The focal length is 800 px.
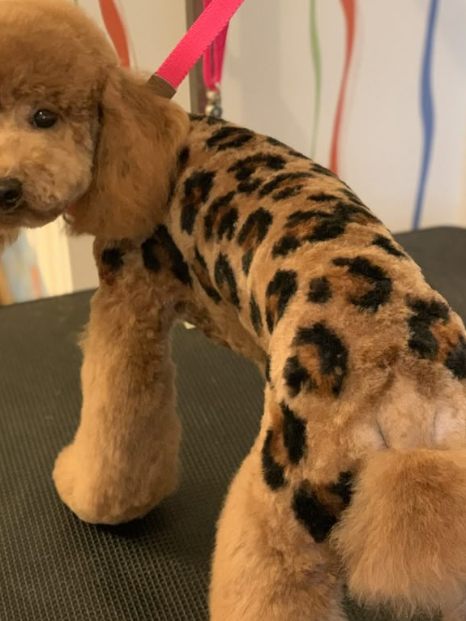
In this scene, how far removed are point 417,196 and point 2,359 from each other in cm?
85

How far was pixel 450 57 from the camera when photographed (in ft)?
4.61

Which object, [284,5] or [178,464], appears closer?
[178,464]

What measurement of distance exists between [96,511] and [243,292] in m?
0.35

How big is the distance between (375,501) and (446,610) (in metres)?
0.14

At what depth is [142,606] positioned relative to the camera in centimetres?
77

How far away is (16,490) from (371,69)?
91 centimetres

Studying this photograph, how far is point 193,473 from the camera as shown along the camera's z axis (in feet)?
3.05

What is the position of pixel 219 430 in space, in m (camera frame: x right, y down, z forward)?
(-0.02, 0.15, 0.99)

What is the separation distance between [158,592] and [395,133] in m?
0.96

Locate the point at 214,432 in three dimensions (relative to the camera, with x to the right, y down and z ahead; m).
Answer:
(-0.02, 0.15, 0.99)

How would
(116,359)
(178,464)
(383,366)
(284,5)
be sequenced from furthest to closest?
(284,5)
(178,464)
(116,359)
(383,366)

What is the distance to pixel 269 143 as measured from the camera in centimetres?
64

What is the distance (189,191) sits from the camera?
621mm

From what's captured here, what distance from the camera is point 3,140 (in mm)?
549

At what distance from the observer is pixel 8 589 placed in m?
0.78

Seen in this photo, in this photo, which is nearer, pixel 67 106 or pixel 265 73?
pixel 67 106

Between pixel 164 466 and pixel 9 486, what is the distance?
0.71 ft

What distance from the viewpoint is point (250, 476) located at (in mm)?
503

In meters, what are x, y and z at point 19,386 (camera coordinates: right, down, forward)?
(-0.29, 0.10, 1.08)

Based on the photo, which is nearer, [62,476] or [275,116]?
[62,476]

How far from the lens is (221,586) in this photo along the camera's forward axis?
51 cm

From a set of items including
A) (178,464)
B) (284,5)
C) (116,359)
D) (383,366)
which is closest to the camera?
(383,366)
